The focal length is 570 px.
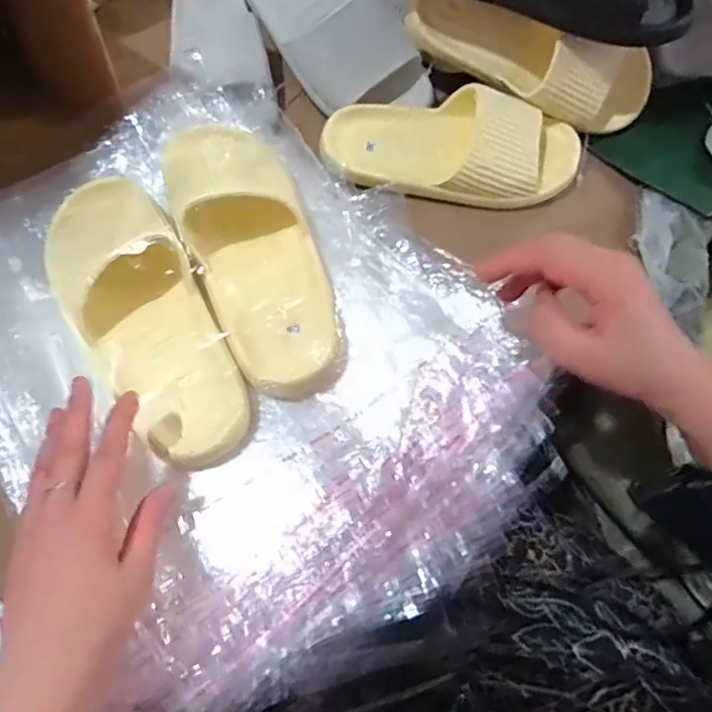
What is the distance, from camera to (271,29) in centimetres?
57.8

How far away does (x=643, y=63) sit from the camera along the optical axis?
21.96 inches

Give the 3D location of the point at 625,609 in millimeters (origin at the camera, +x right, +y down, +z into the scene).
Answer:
(237, 225, 549)

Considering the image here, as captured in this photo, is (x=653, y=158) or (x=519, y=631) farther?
(x=653, y=158)

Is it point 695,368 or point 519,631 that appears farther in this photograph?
point 519,631

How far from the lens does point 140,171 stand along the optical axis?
0.499 metres

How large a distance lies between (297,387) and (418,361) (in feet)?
0.312

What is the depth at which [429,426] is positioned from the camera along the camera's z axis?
428 millimetres

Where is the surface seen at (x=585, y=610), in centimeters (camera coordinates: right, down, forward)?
(19.5, 21.7, 52.6)

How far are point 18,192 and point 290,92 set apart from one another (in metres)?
0.308

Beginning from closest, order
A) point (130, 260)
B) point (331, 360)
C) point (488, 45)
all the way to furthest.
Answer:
point (130, 260), point (331, 360), point (488, 45)

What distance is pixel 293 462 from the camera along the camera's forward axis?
0.414 metres

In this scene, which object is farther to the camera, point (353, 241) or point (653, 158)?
point (653, 158)

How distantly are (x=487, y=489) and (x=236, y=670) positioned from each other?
21.3 cm

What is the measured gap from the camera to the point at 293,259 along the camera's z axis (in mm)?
436

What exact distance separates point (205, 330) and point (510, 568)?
34.1cm

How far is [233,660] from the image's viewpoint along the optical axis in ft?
1.194

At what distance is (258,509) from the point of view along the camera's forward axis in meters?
0.394

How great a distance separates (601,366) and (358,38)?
1.342 ft

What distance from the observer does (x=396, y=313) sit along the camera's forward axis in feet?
1.501

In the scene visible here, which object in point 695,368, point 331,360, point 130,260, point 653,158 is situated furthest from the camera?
point 653,158

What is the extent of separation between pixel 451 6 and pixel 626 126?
22.3 centimetres

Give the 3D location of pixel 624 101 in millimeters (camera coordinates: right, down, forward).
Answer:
(268, -258, 580)
